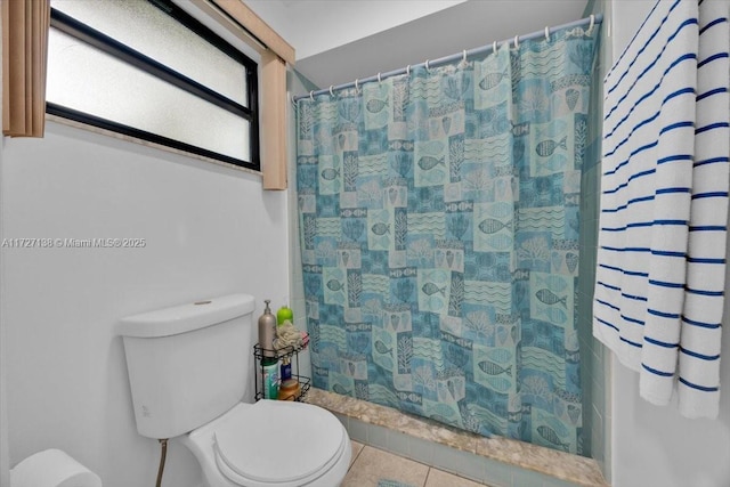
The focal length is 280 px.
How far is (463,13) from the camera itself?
4.05 feet

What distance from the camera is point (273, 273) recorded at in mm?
1529

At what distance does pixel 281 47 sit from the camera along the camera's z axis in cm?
143

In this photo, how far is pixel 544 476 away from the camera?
3.60 ft

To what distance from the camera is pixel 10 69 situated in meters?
0.59

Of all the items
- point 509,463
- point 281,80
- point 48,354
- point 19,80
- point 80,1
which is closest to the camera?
point 19,80

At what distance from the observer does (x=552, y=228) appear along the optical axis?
1.22m

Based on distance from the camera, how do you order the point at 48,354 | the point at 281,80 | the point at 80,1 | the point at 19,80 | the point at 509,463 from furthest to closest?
the point at 281,80 → the point at 509,463 → the point at 80,1 → the point at 48,354 → the point at 19,80

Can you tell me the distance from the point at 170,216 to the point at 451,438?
1.50 metres

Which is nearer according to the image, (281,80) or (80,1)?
(80,1)

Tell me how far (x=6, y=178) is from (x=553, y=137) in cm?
177

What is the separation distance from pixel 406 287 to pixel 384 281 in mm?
120

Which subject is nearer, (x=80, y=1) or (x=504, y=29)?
(x=80, y=1)

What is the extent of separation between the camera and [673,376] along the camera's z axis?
1.77 ft

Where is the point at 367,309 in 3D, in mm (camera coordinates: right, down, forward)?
(15, 359, 1543)

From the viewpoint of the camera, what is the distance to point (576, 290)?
46.7 inches

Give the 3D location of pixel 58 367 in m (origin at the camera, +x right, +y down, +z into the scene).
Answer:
(-0.83, 0.34, 0.77)

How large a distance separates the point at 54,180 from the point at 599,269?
1.60 meters

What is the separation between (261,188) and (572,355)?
5.25ft

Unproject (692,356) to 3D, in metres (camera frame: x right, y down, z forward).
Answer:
(0.59, 0.20, 0.51)

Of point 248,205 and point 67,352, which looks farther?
point 248,205

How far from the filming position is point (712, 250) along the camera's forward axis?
19.6 inches

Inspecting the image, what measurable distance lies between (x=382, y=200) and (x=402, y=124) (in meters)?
0.39
